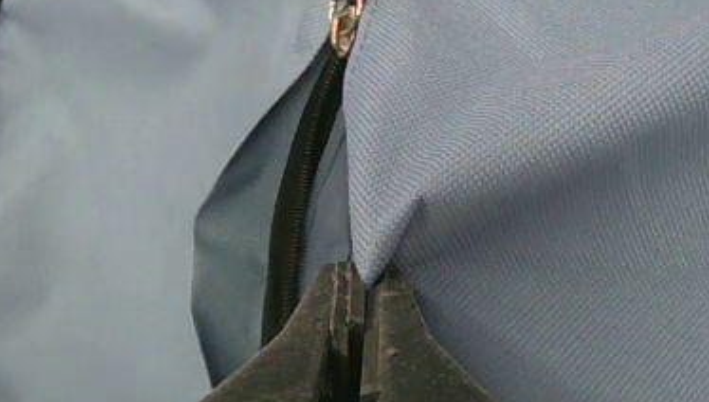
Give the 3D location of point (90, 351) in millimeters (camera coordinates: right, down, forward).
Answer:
(-100, 57, 320)

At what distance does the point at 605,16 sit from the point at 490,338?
73mm

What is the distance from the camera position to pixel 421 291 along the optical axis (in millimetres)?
159

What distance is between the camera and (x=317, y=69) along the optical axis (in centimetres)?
19.4

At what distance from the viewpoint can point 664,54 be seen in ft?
0.53

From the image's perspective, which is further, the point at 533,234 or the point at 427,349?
the point at 533,234

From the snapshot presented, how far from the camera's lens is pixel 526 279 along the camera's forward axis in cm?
16.8

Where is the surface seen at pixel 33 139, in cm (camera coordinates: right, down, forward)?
(-12.7, -2.5, 33.3)

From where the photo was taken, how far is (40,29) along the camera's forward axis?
0.32m

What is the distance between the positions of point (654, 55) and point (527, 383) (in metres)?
0.07

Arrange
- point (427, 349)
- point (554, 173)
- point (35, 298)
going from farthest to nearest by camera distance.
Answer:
point (35, 298), point (554, 173), point (427, 349)

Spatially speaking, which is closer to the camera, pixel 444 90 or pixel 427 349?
pixel 427 349

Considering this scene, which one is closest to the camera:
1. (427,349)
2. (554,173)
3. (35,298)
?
(427,349)

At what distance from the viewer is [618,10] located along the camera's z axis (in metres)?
0.17

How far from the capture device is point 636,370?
178 millimetres

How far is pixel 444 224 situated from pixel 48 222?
0.23 m

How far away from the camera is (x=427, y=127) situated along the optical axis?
15.7 cm

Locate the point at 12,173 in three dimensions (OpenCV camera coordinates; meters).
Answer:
(-0.138, -0.011, 0.339)

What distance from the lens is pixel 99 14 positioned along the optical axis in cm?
30.1

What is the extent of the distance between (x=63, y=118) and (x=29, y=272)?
2.48 inches

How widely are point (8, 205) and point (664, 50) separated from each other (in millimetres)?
269

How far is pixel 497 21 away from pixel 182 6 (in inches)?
5.63
